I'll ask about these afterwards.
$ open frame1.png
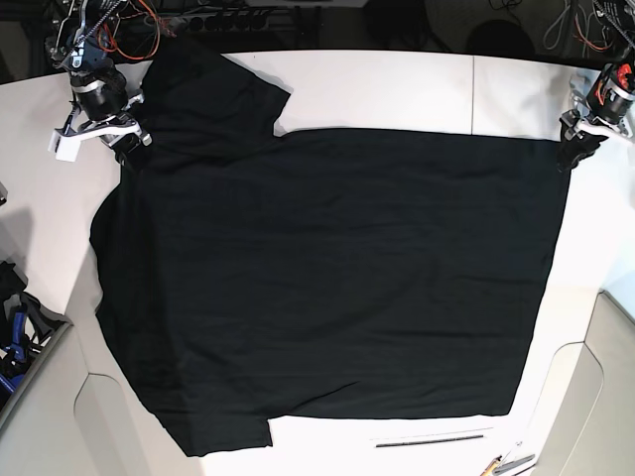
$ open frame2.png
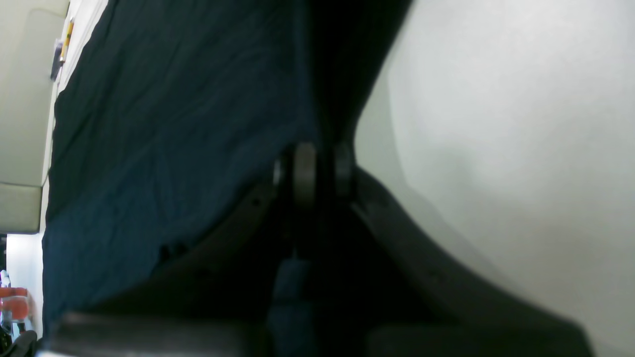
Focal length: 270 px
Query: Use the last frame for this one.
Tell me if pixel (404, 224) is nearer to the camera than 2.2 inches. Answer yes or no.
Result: No
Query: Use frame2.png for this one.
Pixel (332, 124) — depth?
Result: 5.1 inches
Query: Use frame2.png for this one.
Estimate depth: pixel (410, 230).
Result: 2.8 inches
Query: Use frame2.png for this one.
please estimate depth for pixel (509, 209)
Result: 3.5 inches
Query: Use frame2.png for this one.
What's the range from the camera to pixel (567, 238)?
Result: 3.1 inches
